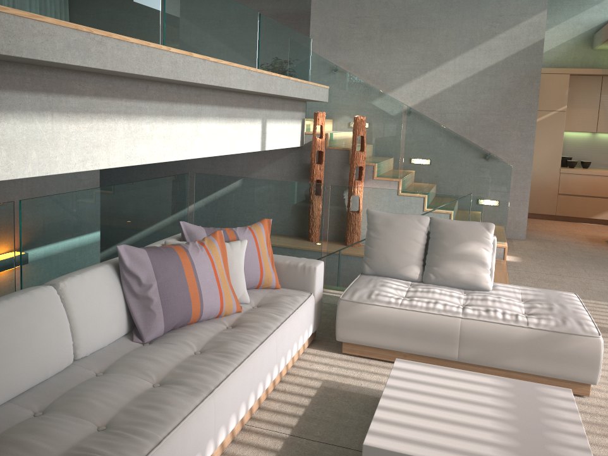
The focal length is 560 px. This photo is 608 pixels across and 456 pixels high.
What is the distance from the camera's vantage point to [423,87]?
7.95 metres

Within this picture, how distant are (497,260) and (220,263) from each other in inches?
171

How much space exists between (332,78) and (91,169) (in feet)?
14.2

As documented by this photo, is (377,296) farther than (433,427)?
Yes

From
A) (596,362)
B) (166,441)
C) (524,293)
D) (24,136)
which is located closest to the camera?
(166,441)

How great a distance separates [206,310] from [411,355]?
1.40 meters

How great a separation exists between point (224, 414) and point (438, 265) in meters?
2.15

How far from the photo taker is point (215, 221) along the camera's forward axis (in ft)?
18.0

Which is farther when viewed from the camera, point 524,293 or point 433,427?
point 524,293

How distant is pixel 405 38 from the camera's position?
7899 millimetres

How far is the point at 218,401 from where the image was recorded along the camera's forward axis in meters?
2.47

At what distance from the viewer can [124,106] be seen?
3.53 m

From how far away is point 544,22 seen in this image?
7.32 meters

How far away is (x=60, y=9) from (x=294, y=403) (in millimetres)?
2441

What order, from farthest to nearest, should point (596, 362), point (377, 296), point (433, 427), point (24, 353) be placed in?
1. point (377, 296)
2. point (596, 362)
3. point (433, 427)
4. point (24, 353)

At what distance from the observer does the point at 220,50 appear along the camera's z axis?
4513mm

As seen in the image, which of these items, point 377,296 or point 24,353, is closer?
point 24,353

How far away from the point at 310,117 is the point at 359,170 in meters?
0.97

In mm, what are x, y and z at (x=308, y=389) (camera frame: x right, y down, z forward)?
(23, 935, 3340)

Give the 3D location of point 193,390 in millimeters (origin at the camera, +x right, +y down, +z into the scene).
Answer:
(-470, 689, 2435)

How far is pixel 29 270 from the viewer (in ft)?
11.9

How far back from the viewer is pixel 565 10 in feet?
31.3

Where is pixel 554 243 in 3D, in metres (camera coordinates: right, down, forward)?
(3.46, 0.20, 7.79)
